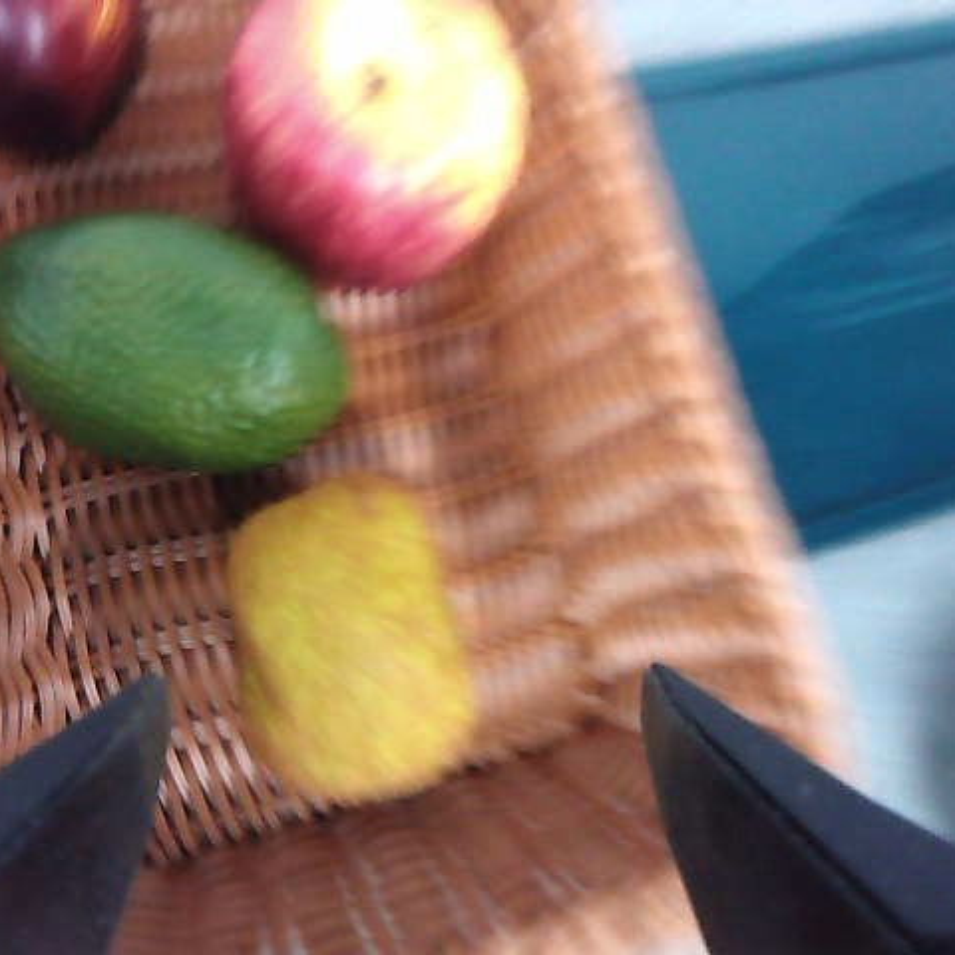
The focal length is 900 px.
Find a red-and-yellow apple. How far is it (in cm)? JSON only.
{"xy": [377, 122], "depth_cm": 19.1}
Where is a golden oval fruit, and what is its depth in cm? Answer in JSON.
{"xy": [349, 637], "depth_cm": 18.7}
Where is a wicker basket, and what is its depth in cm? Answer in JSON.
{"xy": [556, 458], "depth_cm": 24.0}
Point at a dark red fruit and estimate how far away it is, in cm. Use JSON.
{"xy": [8, 60], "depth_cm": 19.8}
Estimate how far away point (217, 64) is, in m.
0.257
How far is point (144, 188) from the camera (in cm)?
24.9
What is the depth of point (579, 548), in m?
0.238
